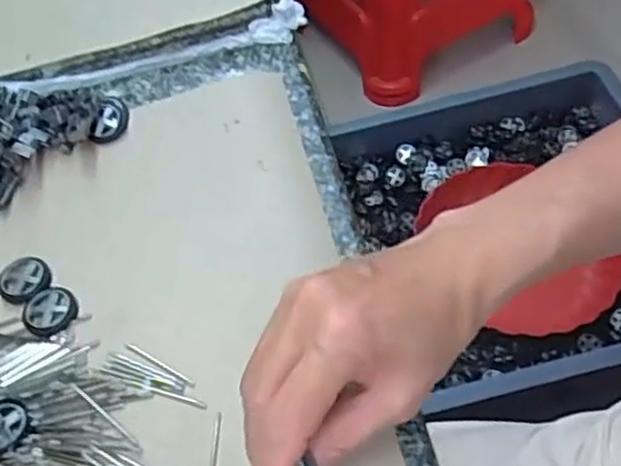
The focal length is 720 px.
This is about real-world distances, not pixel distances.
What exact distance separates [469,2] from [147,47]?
988mm

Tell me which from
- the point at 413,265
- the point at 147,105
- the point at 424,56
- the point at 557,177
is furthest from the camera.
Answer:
the point at 424,56

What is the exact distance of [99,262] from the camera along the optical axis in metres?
0.389

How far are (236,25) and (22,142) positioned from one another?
0.156 meters

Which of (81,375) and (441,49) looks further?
(441,49)

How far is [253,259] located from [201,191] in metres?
0.056

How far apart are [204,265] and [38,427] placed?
0.112m

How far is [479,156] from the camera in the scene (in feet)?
3.064

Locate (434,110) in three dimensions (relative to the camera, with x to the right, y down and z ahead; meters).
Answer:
(0.162, -0.161, 0.937)

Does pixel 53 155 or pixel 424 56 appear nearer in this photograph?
pixel 53 155

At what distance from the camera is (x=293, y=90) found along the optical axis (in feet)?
1.487

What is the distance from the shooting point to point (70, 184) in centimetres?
43.4

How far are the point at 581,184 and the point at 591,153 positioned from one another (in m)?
0.028

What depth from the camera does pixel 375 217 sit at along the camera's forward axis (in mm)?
905

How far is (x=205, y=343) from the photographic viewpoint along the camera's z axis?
355 mm

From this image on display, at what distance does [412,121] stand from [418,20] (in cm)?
45.6

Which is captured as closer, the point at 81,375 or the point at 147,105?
the point at 81,375

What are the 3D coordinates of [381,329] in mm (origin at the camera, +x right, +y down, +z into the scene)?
(26, 35, 262)

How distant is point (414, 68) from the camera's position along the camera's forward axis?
137.8 centimetres

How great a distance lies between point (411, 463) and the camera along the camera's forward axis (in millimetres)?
306

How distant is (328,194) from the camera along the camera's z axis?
0.400 meters

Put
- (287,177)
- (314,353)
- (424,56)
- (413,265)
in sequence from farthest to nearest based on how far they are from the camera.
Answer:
(424,56) → (287,177) → (413,265) → (314,353)

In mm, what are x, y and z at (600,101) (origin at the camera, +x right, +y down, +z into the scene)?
(390, -177, 959)
